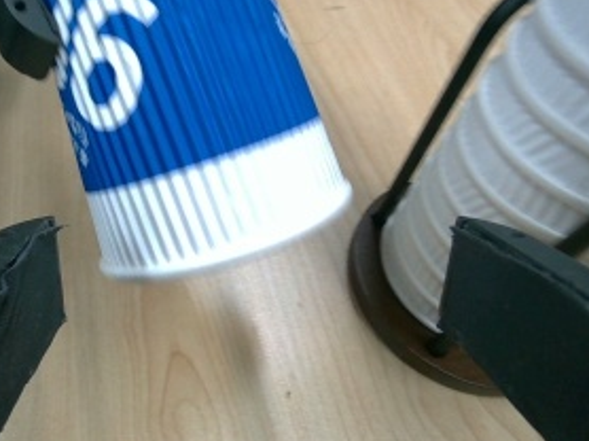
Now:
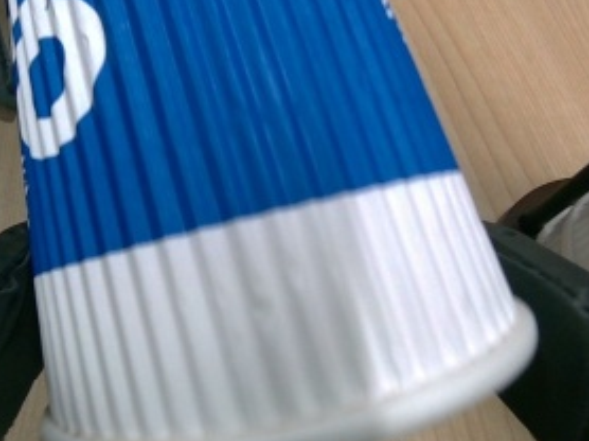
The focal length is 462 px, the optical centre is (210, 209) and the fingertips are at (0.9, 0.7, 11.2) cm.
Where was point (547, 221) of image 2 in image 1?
[390, 214]
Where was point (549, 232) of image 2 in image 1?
[391, 223]
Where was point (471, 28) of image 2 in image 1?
[341, 73]
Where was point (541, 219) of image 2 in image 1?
[386, 212]
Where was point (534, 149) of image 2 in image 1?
[389, 162]
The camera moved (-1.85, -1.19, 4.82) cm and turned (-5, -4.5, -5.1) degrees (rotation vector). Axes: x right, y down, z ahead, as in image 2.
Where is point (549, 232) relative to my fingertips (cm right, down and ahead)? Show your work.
In image 1: (391, 223)
Lens distortion: small
Corrected for the turn = (391, 223) rotated by (5, 4.5, 5.1) degrees = (434, 201)
Parallax in x = 434 - 549 = -115 px
Pixels from centre = 434 - 210 = 224 px
Depth = (focal length * move right - pixels from centre * move ahead) / parallax = (462 * (-1.85) - 224 * 4.82) / (-115) = (-854.7 - 1079.68) / (-115) = -1934.38 / (-115) = 16.8 cm
Right of the camera = (x - centre x) * depth / focal length = (549 - 210) * 16.8 / 462 = 12.3 cm
Down from the camera = (y - centre y) * depth / focal length = (232 - 209) * 16.8 / 462 = 0.8 cm
From the fingertips = (right, down, depth) - fingertips = (12.3, 0.8, 16.8) - (0.9, 0.7, 11.2) = (11.4, 0.1, 5.6) cm
Would closing now pinch that exact spot? no
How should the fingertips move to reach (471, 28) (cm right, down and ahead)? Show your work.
In image 1: (341, 73)
Lens distortion: small
Corrected for the turn = (341, 73) rotated by (5, 4.5, 5.1) degrees = (400, 38)
Parallax in x = 400 - 471 = -71 px
Pixels from centre = 400 - 210 = 190 px
Depth = (focal length * move right - pixels from centre * move ahead) / parallax = (462 * (-1.85) - 190 * 4.82) / (-71) = (-854.7 - 915.8) / (-71) = -1770.5 / (-71) = 24.9 cm
Right of the camera = (x - centre x) * depth / focal length = (471 - 210) * 24.9 / 462 = 14.1 cm
Down from the camera = (y - centre y) * depth / focal length = (28 - 209) * 24.9 / 462 = -9.8 cm
From the fingertips = (right, down, depth) - fingertips = (14.1, -9.8, 24.9) - (0.9, 0.7, 11.2) = (13.2, -10.5, 13.7) cm
Would closing now pinch that exact spot? no
